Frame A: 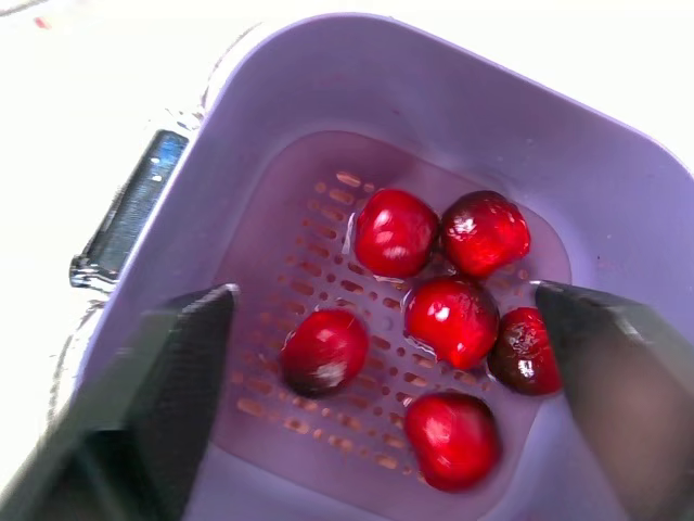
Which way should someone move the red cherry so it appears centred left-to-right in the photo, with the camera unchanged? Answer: Left
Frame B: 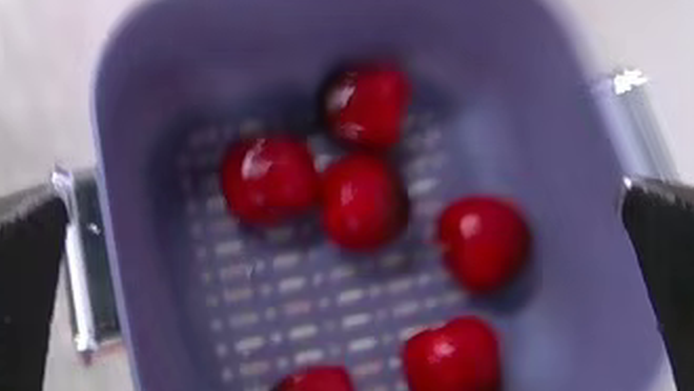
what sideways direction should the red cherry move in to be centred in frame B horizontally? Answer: Left
